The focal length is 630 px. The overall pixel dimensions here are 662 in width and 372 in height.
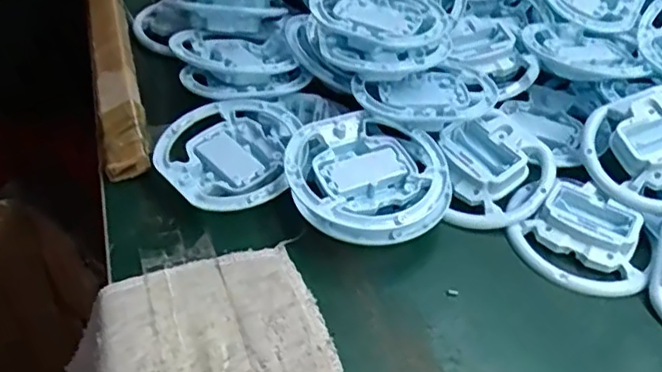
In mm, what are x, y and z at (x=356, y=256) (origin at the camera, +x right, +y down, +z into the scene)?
(17, 45, 407)

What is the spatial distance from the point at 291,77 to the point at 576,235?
25.3 cm

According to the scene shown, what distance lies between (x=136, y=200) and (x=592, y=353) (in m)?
0.313

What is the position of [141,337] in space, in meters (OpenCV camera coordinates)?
(-0.104, 0.083, 0.347)

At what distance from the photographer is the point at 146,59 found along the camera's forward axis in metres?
0.564

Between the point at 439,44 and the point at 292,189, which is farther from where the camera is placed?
the point at 439,44

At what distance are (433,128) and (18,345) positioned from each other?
1.977ft

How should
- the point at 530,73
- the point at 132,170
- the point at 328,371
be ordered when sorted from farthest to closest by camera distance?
the point at 530,73, the point at 132,170, the point at 328,371

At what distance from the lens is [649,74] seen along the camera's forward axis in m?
0.486

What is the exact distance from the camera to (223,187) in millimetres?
434

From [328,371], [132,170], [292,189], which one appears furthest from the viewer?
[132,170]

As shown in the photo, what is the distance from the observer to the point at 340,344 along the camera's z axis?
0.355 m

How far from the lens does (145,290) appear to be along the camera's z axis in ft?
1.230

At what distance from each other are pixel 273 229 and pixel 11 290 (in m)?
0.446

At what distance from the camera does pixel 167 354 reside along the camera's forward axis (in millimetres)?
341

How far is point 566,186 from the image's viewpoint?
1.446 feet

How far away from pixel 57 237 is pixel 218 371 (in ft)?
1.203

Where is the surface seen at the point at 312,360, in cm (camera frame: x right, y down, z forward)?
(-1.0, 9.4, 34.1)

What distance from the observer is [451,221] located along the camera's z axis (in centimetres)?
42.2

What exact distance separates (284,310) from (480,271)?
0.427ft

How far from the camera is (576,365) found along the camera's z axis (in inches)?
14.08

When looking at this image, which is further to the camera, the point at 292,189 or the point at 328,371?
the point at 292,189

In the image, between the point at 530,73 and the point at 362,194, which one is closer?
the point at 362,194
